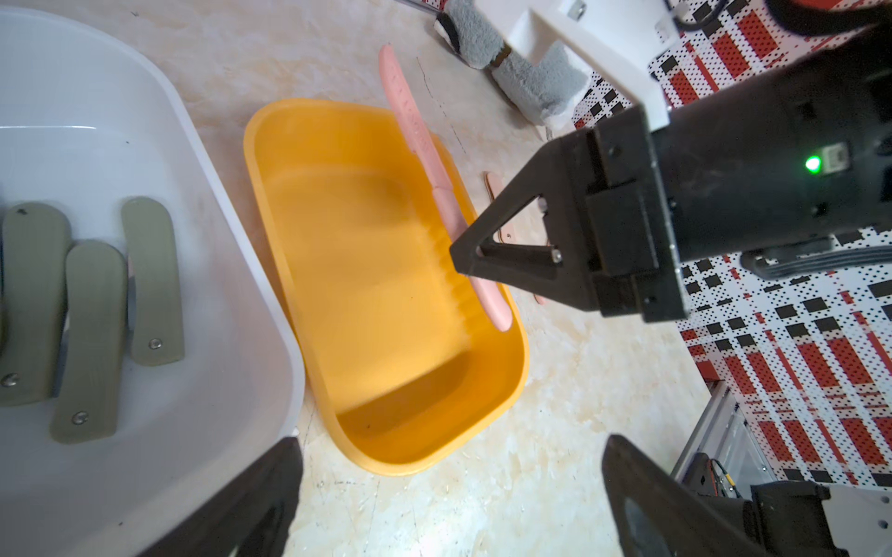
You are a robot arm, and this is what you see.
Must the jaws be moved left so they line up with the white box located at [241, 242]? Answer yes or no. yes
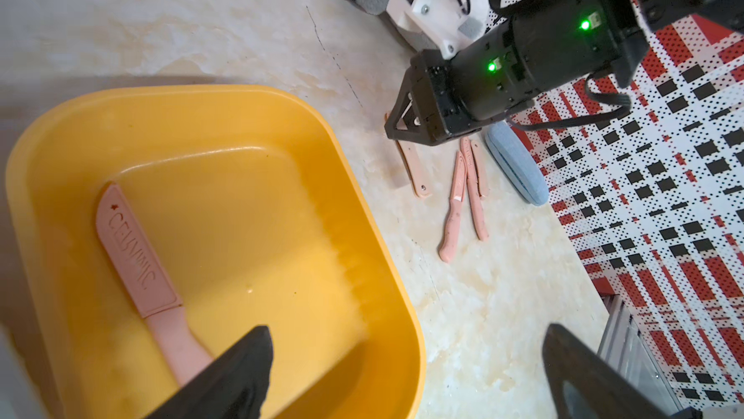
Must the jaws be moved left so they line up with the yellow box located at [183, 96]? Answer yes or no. yes
